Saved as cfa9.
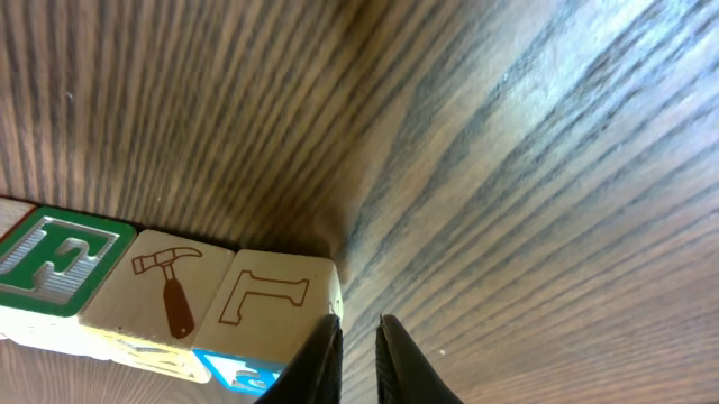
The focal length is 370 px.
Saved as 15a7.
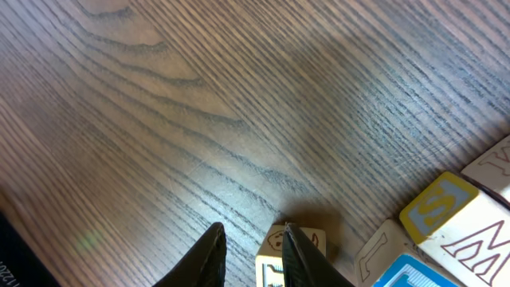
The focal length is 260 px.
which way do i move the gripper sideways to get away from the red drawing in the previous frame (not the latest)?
right
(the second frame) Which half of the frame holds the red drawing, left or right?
right
